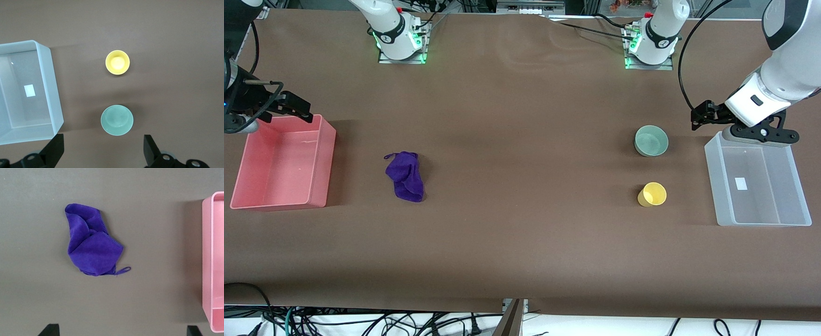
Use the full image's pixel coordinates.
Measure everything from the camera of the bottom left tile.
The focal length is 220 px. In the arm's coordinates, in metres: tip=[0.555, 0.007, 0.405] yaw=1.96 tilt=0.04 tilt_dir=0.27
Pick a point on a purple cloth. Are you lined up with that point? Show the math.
Purple cloth: at (91, 246)
Going straight down, the gripper lands at: (134, 250)
Offset right in the image ~ -0.103 m
Offset up in the image ~ 0.017 m
Image right, in the arm's axes = (cos(yaw), sin(yaw)) = (cos(1.96), sin(1.96)) = (-0.379, 0.925)
Image up, in the arm's axes = (-sin(yaw), cos(yaw)) = (-0.925, -0.379)
Move = offset right * image right + offset up * image up = -0.103 * (-0.379, 0.925) + 0.017 * (-0.925, -0.379) = (0.023, -0.102) m
Goal = tip + move = (0.555, 0.007) + (0.023, -0.102) = (0.578, -0.095) m
Distance to move = sqrt(0.023**2 + (-0.102)**2) = 0.105 m
Lined up (within 0.02 m)? 0.105 >= 0.02, so no
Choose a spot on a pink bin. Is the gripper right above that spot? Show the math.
Pink bin: at (205, 262)
Going straight down, the gripper lands at: (134, 250)
Offset right in the image ~ 0.175 m
Offset up in the image ~ -0.025 m
Image right, in the arm's axes = (cos(yaw), sin(yaw)) = (cos(1.96), sin(1.96)) = (-0.379, 0.925)
Image up, in the arm's axes = (-sin(yaw), cos(yaw)) = (-0.925, -0.379)
Move = offset right * image right + offset up * image up = 0.175 * (-0.379, 0.925) + (-0.025) * (-0.925, -0.379) = (-0.043, 0.171) m
Goal = tip + move = (0.555, 0.007) + (-0.043, 0.171) = (0.512, 0.178) m
Distance to move = sqrt((-0.043)**2 + 0.171**2) = 0.176 m
Lined up (within 0.02 m)? 0.176 >= 0.02, so no
